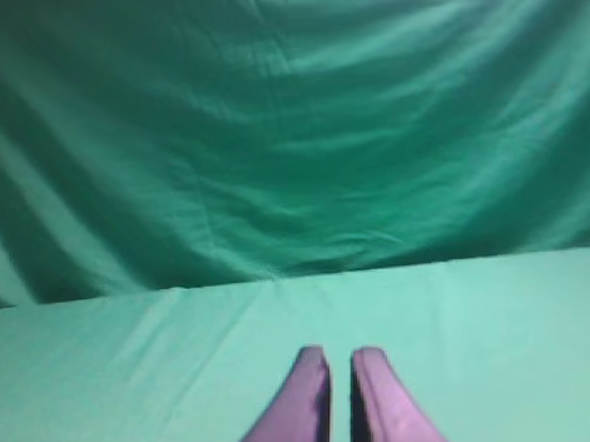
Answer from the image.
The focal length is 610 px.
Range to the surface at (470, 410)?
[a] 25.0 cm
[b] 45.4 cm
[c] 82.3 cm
b
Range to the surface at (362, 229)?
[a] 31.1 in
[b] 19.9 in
a
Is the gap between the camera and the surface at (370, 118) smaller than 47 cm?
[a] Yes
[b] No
b
